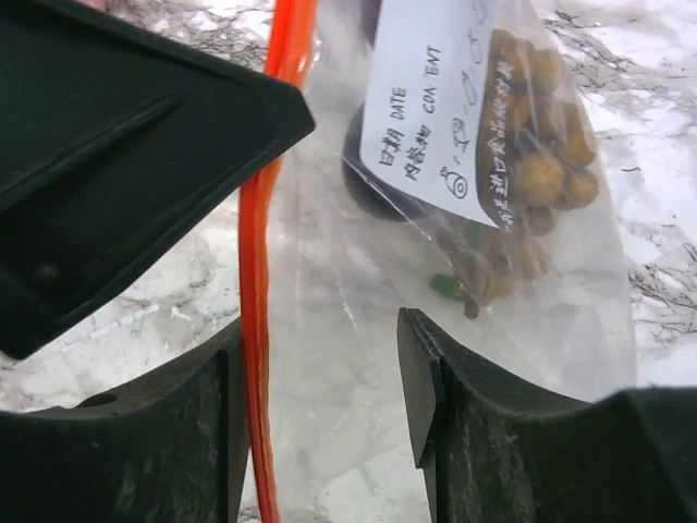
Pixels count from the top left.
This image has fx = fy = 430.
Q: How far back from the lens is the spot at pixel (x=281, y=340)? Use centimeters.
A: 31.6 cm.
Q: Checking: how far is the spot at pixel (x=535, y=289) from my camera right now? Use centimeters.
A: 29.3 cm.
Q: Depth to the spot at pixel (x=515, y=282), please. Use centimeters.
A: 29.5 cm.
